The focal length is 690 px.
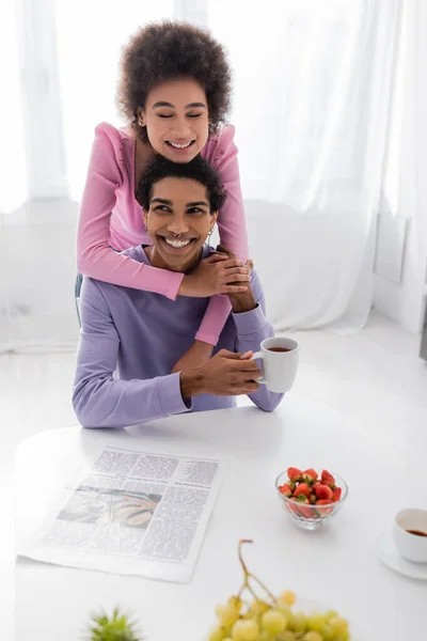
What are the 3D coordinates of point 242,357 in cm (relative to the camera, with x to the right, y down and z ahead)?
(5, 7, 124)

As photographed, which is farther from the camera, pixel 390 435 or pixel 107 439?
pixel 390 435

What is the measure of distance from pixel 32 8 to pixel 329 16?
1356 millimetres

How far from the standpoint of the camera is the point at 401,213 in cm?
360

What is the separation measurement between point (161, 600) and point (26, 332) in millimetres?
2673

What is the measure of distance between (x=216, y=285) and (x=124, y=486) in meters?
0.51

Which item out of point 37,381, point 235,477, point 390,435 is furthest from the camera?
point 37,381

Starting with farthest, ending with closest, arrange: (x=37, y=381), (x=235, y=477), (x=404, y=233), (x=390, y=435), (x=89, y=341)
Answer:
(x=404, y=233) > (x=37, y=381) > (x=390, y=435) > (x=89, y=341) > (x=235, y=477)

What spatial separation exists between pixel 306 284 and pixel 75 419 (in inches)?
59.9

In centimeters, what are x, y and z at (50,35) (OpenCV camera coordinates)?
(-71, -125, 301)

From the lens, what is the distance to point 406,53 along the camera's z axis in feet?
11.2

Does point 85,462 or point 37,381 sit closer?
point 85,462

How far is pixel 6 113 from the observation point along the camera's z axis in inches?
121

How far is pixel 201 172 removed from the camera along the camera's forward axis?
146cm

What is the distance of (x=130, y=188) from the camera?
174 cm

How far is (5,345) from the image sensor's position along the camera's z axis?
3.32 meters

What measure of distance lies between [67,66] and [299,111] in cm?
112

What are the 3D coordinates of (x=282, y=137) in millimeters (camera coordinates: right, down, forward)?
(339, -902, 3377)

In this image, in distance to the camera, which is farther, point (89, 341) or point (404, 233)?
point (404, 233)

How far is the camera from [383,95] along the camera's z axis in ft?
11.1

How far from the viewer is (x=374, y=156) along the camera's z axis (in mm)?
3477

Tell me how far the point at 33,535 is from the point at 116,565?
0.47 feet

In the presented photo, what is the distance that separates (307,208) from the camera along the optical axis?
3.51 metres
